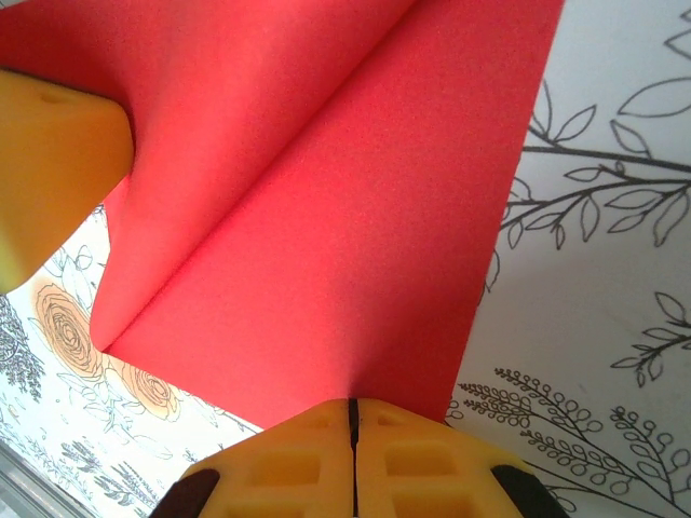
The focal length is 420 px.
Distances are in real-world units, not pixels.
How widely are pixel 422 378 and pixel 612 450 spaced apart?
3.3cm

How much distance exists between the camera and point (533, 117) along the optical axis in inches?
2.29

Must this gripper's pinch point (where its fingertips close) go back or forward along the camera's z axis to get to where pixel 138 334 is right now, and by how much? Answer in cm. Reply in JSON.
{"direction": "forward", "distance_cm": 2.6}

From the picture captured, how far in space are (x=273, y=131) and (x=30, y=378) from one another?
182 mm

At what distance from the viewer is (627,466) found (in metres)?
0.069

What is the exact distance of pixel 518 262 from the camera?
66 mm

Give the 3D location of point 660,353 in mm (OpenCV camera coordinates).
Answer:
(45, 14, 61)

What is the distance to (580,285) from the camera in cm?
6.3

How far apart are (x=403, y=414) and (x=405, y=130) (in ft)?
0.171

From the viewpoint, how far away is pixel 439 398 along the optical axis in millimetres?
81

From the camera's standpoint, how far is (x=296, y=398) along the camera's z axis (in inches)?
3.92

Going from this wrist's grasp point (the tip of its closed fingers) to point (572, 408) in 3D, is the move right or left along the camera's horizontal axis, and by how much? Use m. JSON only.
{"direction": "right", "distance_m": 0.036}

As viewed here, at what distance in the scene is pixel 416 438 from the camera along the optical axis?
7.2 centimetres

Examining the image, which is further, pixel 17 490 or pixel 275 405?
pixel 17 490

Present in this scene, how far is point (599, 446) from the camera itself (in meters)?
0.070

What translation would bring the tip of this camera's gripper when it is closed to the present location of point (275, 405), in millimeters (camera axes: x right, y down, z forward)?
(-19, 1, 10)

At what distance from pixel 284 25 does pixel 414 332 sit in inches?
2.17

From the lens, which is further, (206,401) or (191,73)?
(206,401)

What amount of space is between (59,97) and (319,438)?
8.0 centimetres

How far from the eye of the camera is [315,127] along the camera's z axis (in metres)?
0.072

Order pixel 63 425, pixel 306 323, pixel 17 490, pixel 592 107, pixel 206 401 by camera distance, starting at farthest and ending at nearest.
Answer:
1. pixel 17 490
2. pixel 63 425
3. pixel 206 401
4. pixel 306 323
5. pixel 592 107

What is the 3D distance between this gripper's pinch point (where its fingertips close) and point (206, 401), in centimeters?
5.1

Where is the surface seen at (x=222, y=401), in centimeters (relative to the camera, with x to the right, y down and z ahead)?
(-3.4, 3.9, 11.4)

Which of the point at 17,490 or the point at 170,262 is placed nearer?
the point at 170,262

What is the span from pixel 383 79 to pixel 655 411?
0.216 feet

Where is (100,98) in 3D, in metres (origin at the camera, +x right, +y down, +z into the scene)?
(-0.051, -0.033, 0.086)

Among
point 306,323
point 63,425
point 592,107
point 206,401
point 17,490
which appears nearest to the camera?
point 592,107
